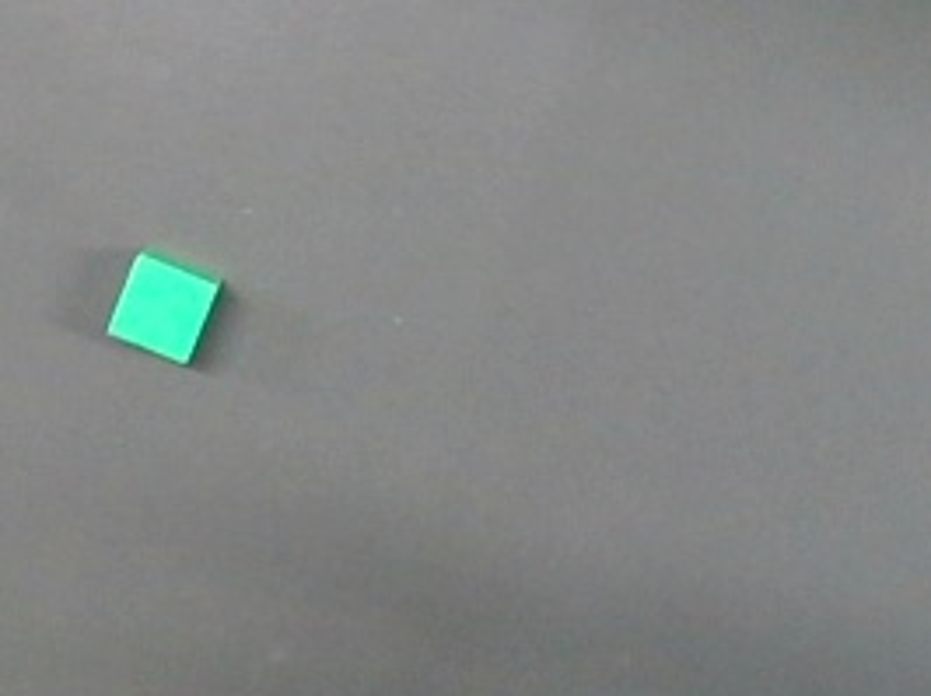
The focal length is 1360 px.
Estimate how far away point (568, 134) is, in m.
0.58
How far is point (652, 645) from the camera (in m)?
0.61
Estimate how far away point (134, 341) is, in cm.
57.5
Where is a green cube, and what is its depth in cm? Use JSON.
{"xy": [162, 309], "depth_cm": 57.3}
